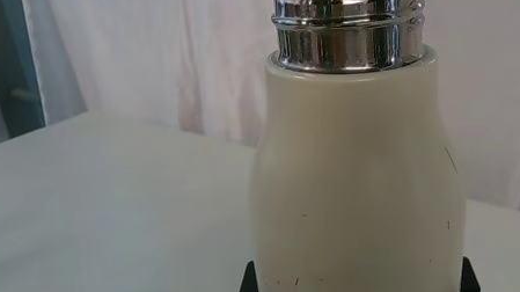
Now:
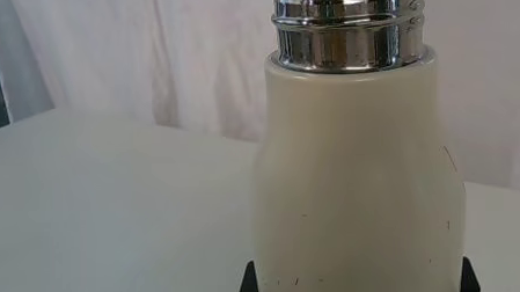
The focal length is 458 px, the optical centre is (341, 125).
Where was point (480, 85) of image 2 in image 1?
[483, 111]
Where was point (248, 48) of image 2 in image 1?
hidden
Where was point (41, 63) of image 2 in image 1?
[75, 67]
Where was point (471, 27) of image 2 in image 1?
[477, 59]
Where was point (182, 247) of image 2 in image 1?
[212, 248]
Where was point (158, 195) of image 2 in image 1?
[188, 199]
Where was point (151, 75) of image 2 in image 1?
[179, 85]
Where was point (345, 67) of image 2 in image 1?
moved
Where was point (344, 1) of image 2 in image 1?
moved
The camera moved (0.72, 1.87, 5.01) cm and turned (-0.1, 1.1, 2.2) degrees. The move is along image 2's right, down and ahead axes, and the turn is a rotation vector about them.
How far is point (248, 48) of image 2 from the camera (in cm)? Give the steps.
Same point in image 1: hidden, so can't triangulate
Depth by eye ≈ 59.6 cm
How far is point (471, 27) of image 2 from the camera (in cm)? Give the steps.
Same point in image 1: (477, 59)
Lens distortion: small
Without the rotation = (477, 59) rotated by (0.1, -1.1, -2.2) degrees = (465, 54)
Disparity in y = 54 - 27 = 27 px
Pixels from centre = 54 - 125 = -71 px
Depth = (focal length · move down - pixels from centre · move ahead) / disparity = (458 · 1.87 - (-71) · 5.01) / 27 = (856.46 - (-355.71)) / 27 = 1212.17 / 27 = 44.9 cm
